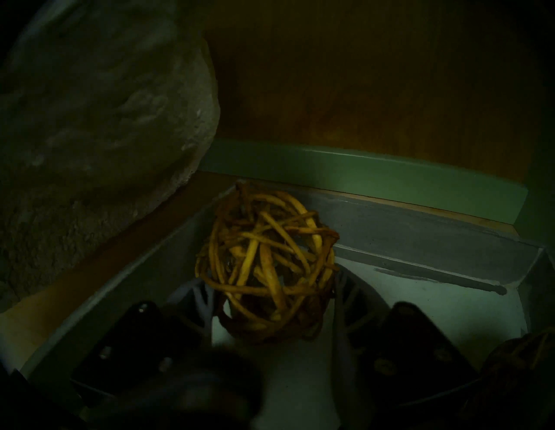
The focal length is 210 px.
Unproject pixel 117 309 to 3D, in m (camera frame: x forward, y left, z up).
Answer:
(0.097, 0.082, -0.050)

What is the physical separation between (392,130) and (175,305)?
10.58 inches

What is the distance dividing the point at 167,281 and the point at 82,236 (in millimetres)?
58

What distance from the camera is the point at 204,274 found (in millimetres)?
101

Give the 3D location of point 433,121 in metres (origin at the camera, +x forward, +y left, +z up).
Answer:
(0.209, -0.179, 0.104)

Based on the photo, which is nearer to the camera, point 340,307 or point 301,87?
point 340,307

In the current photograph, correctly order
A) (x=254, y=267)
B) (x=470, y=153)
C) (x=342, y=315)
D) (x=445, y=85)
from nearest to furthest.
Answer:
1. (x=342, y=315)
2. (x=254, y=267)
3. (x=445, y=85)
4. (x=470, y=153)

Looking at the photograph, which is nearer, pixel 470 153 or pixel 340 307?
pixel 340 307

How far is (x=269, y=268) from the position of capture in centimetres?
9.3

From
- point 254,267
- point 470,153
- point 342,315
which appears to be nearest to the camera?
point 342,315

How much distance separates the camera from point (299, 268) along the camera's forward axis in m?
0.103

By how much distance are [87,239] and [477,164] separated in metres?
0.376

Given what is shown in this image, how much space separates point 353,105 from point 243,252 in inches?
8.75

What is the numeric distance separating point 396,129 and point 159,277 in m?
0.274

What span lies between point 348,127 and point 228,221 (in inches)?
8.29

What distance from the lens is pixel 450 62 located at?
0.170 metres

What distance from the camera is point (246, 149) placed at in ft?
0.964

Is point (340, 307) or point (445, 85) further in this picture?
point (445, 85)

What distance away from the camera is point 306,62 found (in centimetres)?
22.4

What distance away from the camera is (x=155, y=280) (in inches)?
4.76

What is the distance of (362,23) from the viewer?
0.183 metres

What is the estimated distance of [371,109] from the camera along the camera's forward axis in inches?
8.98

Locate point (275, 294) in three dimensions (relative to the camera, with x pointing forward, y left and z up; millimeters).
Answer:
(89, -1, -35)
